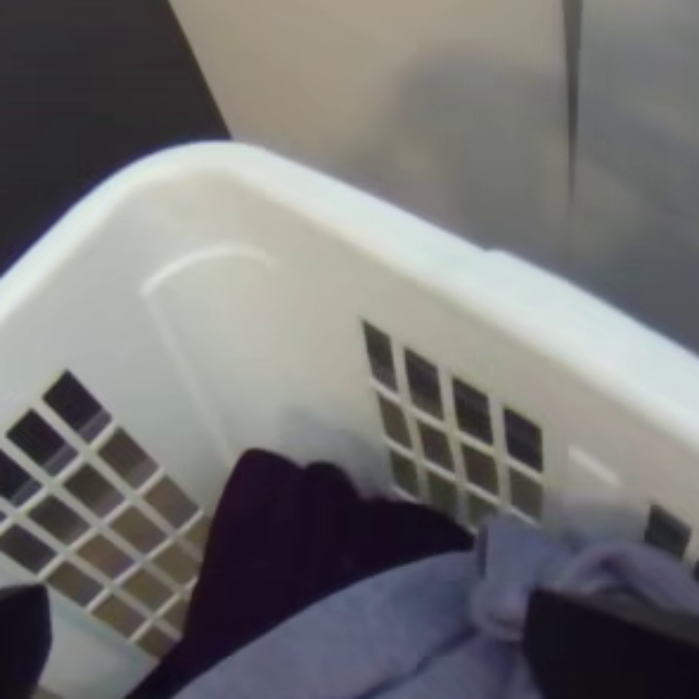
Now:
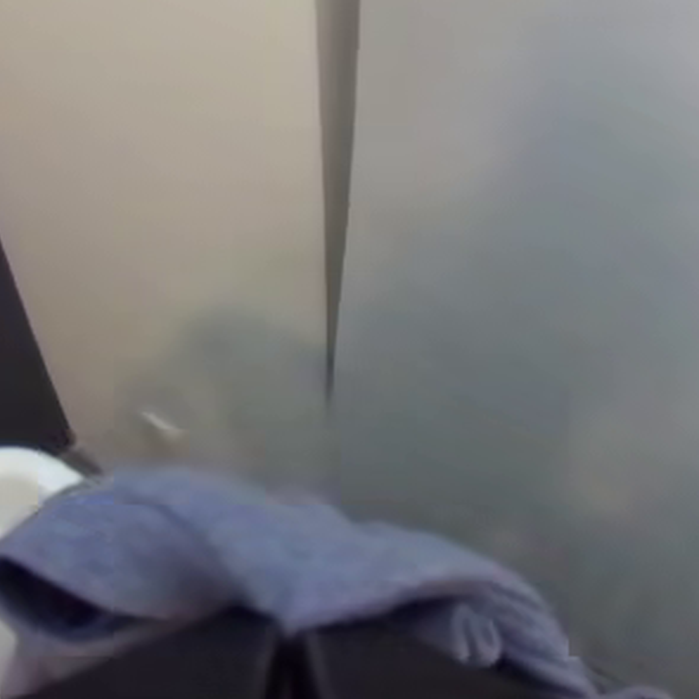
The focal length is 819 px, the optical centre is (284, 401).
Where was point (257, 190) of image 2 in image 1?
out of view
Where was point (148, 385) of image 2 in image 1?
[357, 157]
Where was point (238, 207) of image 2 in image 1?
out of view
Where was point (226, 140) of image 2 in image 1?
out of view
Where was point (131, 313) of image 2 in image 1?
[333, 75]
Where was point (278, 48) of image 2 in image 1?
out of view
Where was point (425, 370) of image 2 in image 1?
[690, 87]
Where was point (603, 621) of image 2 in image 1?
out of view
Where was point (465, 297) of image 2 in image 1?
out of view
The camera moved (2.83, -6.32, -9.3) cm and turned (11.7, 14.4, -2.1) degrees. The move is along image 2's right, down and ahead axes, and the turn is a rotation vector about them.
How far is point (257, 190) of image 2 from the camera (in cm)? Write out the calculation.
Match in image 1: out of view, so can't triangulate
Depth ≈ 59.0 cm
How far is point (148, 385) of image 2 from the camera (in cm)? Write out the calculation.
Match in image 1: (357, 157)
Lens distortion: too large to triangulate
Depth ≈ 93.9 cm
